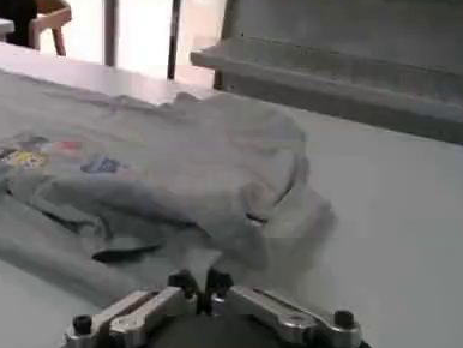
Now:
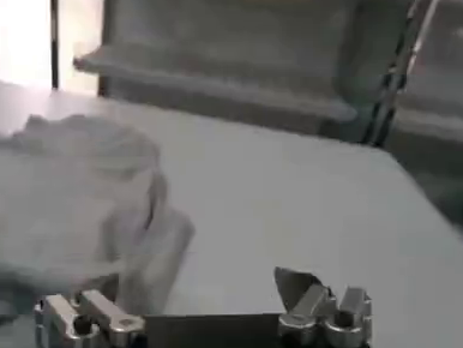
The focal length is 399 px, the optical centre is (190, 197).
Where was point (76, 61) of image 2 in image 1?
[193, 56]
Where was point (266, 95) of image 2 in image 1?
[407, 97]
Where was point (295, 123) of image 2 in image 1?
[436, 133]
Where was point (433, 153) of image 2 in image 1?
out of view
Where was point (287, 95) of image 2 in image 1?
[433, 98]
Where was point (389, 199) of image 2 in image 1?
out of view
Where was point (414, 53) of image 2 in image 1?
out of view
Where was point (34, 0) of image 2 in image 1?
out of view
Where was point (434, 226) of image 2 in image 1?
out of view
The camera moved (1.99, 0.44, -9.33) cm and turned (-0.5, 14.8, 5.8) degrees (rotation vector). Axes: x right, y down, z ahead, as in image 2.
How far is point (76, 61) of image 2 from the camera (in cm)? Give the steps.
Same point in image 1: (193, 56)
Lens distortion: small
Corrected for the turn = (193, 56) rotated by (0.5, -14.8, -5.8) degrees = (72, 53)
Disparity in y = 53 − 61 = -8 px, too small to triangulate
Depth by eye ≈ 126.8 cm
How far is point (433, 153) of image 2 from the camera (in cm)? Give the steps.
Same point in image 1: out of view, so can't triangulate
Depth by eye ≈ 151.3 cm
